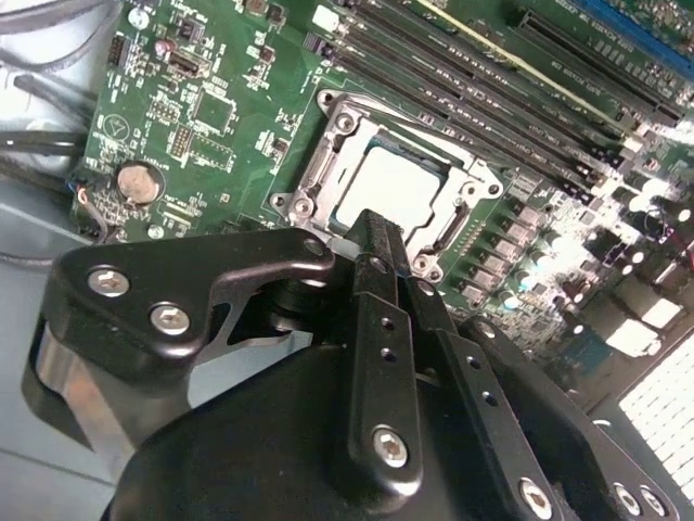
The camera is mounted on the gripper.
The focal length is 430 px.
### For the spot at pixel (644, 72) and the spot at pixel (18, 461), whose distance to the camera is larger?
The spot at pixel (644, 72)

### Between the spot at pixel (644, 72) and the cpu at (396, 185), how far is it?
About 12.5 centimeters

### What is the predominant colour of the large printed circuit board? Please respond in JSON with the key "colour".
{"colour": "green"}

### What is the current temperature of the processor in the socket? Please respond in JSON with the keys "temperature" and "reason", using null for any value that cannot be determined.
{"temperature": null, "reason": "The temperature of the processor cannot be determined from a photograph."}

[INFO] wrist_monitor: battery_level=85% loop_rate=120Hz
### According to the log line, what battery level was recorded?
The recorded battery level was 85%.

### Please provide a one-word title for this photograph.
Robotics

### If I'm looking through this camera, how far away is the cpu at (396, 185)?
About 21.2 centimeters

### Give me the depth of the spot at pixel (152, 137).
About 21.1 centimeters

